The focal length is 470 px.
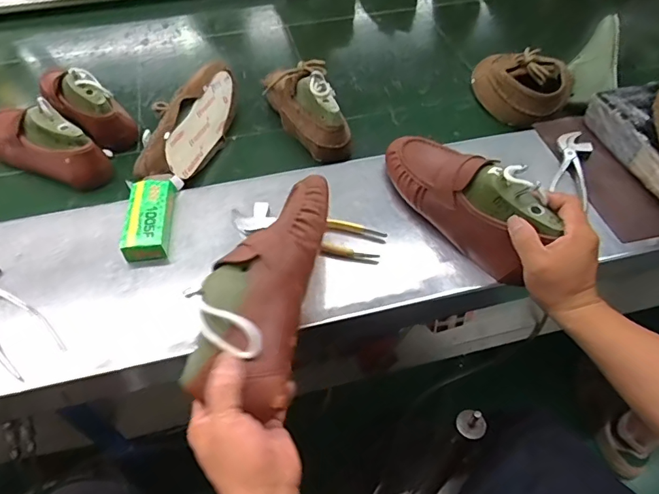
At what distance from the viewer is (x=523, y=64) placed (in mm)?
793

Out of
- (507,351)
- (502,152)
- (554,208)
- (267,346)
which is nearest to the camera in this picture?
(267,346)

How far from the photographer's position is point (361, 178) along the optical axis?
25.82 inches

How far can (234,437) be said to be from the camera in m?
0.358

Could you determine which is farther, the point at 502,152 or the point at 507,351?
the point at 507,351

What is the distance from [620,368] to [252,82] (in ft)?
2.471

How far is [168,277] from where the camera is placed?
55.5cm

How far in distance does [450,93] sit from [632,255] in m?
0.413

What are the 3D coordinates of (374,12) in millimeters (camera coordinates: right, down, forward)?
(121, -625, 1240)

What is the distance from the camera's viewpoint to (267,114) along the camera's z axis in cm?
81.2

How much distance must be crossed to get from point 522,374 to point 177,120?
0.916 metres

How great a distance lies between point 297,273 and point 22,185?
1.704ft

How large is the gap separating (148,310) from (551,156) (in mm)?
579

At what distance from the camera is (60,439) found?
810 mm

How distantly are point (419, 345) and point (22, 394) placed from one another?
658 millimetres

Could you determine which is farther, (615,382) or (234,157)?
(234,157)

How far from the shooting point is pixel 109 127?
2.364 ft

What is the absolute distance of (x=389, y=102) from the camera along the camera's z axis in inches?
32.95

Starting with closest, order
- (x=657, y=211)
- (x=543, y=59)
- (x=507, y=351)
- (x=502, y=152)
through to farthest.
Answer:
(x=657, y=211), (x=502, y=152), (x=543, y=59), (x=507, y=351)

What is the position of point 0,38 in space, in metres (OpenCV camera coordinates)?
(-1.048, -0.666, 1.488)

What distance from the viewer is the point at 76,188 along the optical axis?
2.203 feet

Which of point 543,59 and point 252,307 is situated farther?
point 543,59

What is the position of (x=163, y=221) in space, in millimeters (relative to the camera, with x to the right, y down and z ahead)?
(-202, -31, 567)
